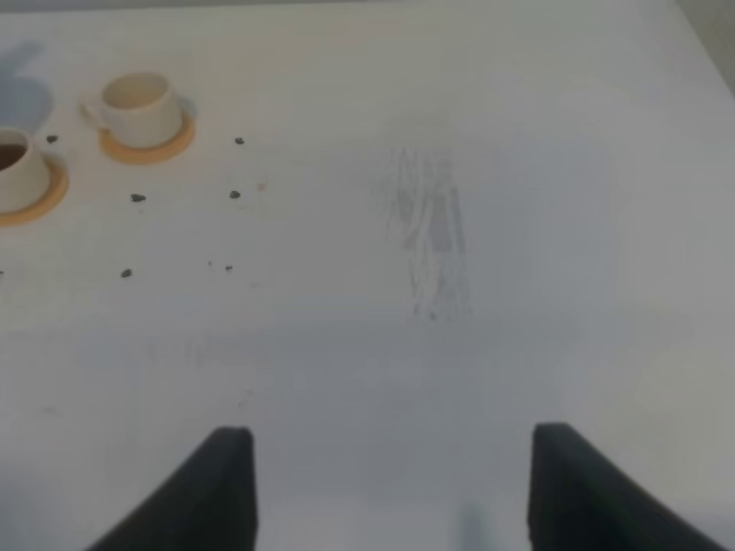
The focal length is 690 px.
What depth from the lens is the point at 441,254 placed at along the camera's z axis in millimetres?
474

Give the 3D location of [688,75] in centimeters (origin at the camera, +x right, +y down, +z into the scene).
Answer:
(27.3, -17.0, 59.8)

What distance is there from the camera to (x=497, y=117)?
57.0 cm

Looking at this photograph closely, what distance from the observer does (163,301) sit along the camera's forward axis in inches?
17.89

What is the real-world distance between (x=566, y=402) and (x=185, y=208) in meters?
0.298

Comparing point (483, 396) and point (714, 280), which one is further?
point (714, 280)

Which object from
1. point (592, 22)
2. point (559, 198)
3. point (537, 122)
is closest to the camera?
point (559, 198)

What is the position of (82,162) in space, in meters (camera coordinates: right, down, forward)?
(-0.223, -0.088, 0.547)

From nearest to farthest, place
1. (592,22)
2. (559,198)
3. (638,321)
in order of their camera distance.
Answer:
(638,321), (559,198), (592,22)

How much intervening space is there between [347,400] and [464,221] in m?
0.165

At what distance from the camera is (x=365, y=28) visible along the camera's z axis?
2.176 ft

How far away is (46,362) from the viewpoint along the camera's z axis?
16.76 inches

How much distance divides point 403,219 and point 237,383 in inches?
6.70

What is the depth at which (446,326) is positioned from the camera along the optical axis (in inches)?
17.15

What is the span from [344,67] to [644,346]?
358 millimetres

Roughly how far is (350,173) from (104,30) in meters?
0.319

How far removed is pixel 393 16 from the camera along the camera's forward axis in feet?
2.211

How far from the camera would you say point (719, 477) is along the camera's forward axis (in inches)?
14.45

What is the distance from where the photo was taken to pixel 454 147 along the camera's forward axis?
1.794ft

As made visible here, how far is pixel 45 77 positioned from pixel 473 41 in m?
0.386

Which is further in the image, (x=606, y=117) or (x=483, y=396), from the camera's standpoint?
(x=606, y=117)

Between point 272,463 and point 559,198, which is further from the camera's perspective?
point 559,198

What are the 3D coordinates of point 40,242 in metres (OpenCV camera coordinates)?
(-0.230, -0.023, 0.493)
